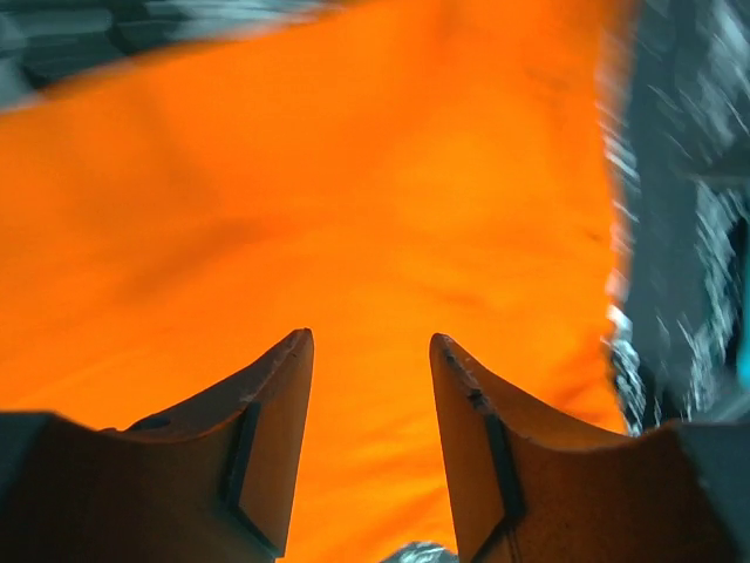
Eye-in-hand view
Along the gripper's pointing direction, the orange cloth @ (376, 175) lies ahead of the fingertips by 4.1 in.
